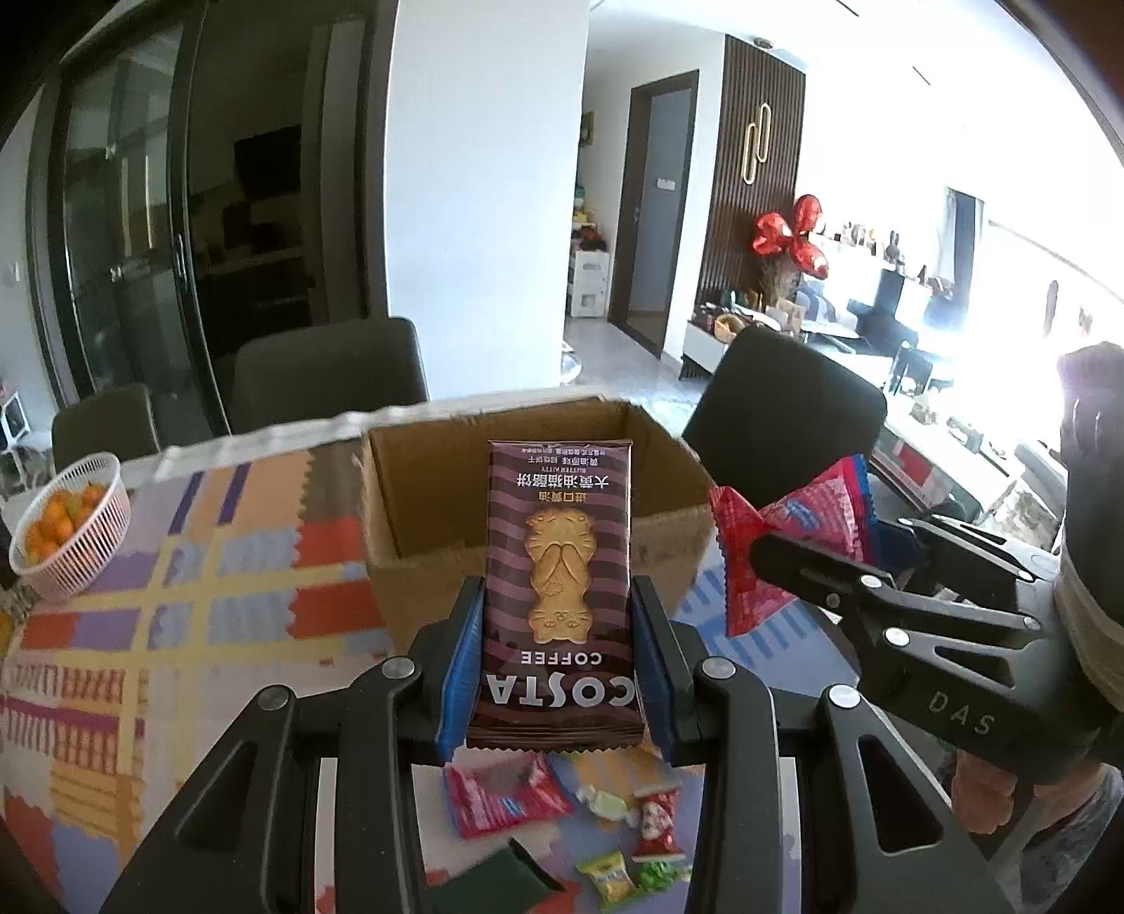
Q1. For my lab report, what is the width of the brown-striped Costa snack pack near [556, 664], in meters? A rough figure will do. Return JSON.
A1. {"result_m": 0.04}

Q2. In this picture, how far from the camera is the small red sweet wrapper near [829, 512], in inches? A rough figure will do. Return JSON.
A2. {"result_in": 6}

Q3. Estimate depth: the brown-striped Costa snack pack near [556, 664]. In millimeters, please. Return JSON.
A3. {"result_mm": 103}

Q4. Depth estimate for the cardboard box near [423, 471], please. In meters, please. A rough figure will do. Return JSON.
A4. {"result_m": 0.35}

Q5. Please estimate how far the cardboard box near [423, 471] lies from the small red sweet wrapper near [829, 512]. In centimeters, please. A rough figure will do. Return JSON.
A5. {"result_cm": 30}

